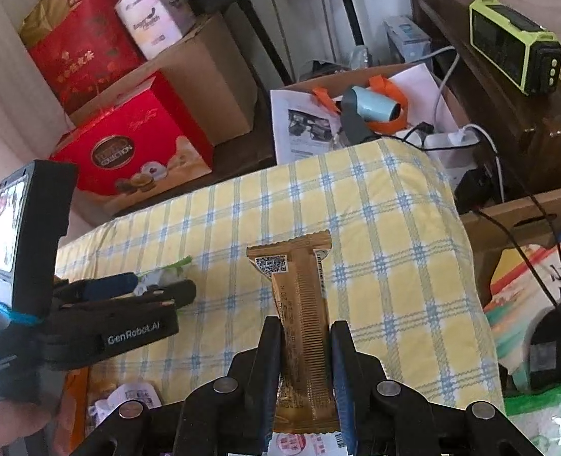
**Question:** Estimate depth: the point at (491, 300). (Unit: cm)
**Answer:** 31.2

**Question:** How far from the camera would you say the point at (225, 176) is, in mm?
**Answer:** 630

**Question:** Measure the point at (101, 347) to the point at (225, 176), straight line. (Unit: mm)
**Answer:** 529

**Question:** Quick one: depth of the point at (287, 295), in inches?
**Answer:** 4.8

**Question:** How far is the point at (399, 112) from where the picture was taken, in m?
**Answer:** 0.528

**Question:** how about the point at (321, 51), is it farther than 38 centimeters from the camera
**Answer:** yes

